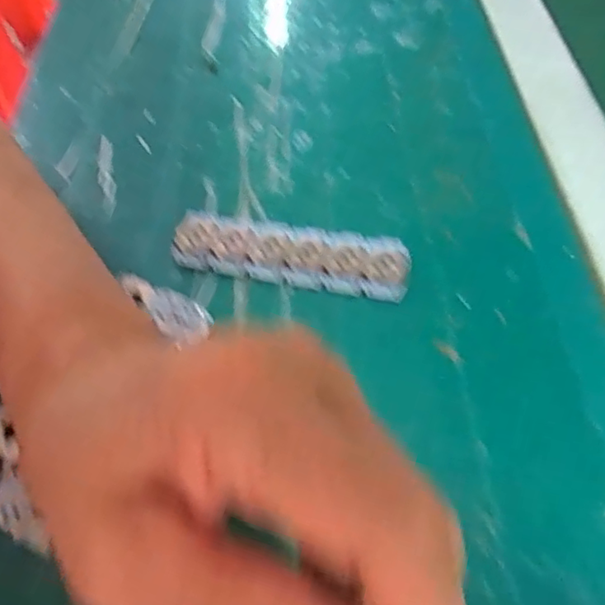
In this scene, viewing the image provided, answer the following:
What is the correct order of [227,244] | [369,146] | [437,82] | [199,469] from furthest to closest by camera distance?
[437,82]
[369,146]
[227,244]
[199,469]

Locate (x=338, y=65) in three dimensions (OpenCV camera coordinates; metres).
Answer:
(0.022, -0.145, 0.361)

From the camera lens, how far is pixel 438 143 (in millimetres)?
325

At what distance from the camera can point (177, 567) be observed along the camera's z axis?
13.2cm

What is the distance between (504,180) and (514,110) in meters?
0.060

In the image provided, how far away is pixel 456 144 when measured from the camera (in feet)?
1.064

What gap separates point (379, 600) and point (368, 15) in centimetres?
37.6

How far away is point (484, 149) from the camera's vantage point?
0.318 metres

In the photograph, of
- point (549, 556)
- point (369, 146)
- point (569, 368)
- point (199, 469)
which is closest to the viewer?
point (199, 469)

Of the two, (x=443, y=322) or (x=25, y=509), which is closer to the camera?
(x=25, y=509)

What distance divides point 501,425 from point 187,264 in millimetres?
153

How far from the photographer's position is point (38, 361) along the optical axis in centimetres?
17.5

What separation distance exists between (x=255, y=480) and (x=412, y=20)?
356mm

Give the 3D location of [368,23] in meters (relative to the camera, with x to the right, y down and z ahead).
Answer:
(0.044, -0.188, 0.395)

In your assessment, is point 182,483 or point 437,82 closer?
point 182,483

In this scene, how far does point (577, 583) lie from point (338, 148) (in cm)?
22.2

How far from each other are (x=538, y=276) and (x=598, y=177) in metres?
0.093

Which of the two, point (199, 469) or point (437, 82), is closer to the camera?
point (199, 469)

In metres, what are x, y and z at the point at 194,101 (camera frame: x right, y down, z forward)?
(-0.066, -0.122, 0.358)

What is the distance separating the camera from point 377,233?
0.948ft

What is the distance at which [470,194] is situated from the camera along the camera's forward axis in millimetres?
303

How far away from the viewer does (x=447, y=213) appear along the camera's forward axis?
0.975 feet

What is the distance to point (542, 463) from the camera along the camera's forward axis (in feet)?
0.744
